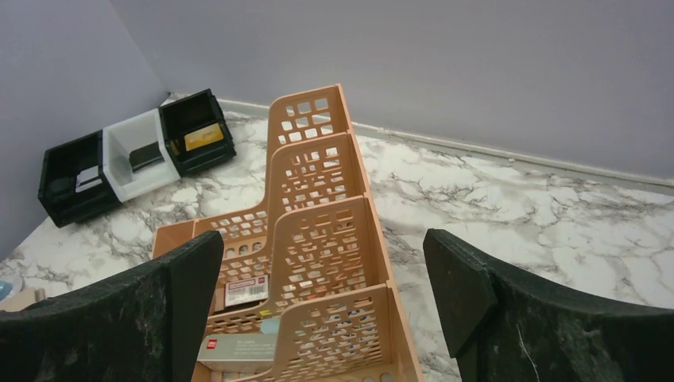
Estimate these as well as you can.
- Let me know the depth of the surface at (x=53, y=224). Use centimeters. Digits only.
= 69.3
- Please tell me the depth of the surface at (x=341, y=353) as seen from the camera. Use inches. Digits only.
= 14.1
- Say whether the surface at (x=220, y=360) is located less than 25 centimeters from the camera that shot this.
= No
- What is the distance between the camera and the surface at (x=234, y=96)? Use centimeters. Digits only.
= 85.6
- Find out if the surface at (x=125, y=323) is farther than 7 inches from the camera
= No
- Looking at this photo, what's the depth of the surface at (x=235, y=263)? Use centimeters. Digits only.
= 51.4
